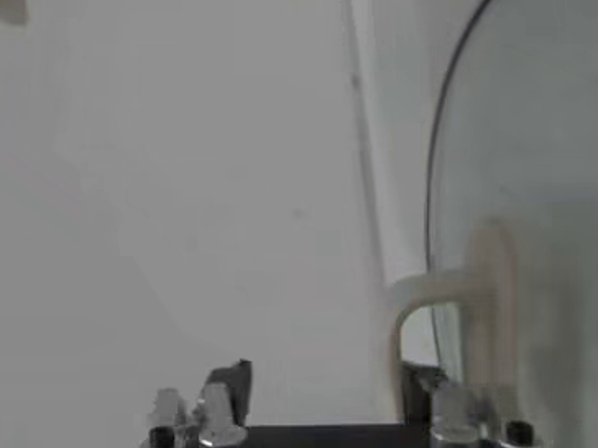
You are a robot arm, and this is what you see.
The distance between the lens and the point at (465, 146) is 25.9cm.
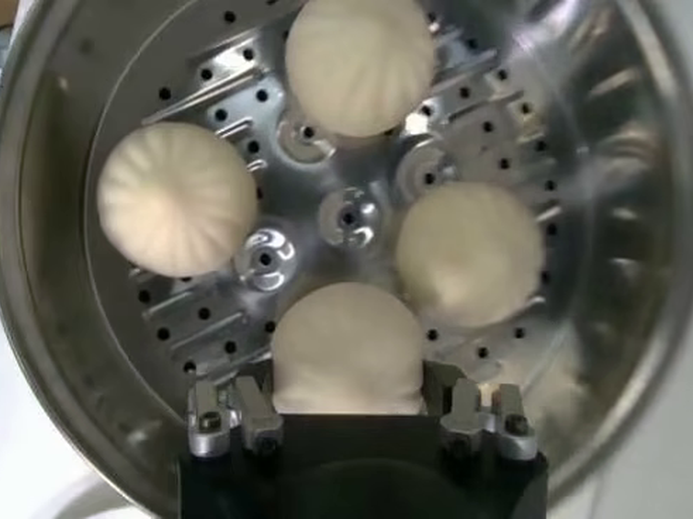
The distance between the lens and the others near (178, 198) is 20.5cm.
